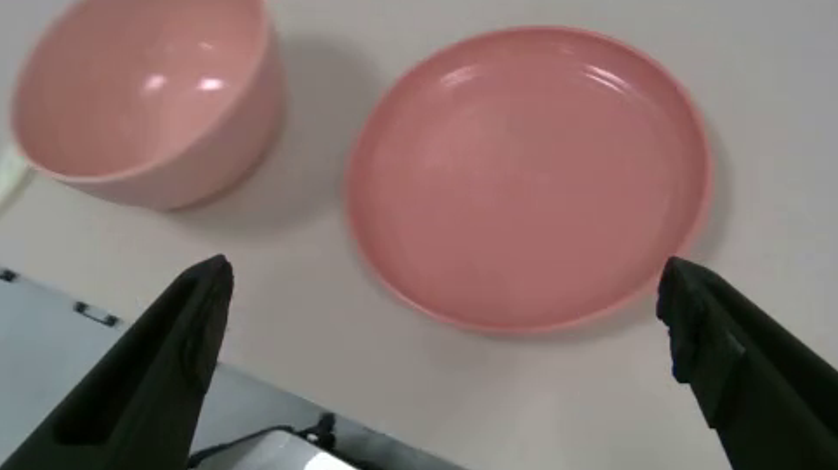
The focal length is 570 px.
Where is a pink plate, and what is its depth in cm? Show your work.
Position in the image: (530, 167)
Edges: (347, 180), (710, 180)
Apparent size = 710 - 347 = 363 px
Physical size ≈ 16.7 cm
Distance from the camera = focal length * physical size / apparent size = 570 * 16.7 / 363 = 26.2 cm
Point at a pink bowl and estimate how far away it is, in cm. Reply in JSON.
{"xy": [148, 104], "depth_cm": 34.4}
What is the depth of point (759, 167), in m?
0.257
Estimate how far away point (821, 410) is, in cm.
8.4
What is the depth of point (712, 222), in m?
0.253
